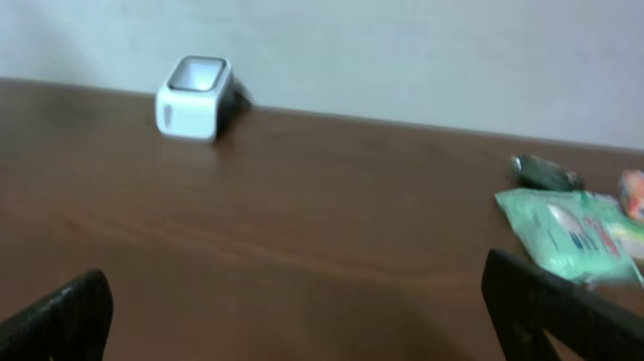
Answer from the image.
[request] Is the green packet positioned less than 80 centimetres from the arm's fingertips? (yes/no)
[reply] Yes.
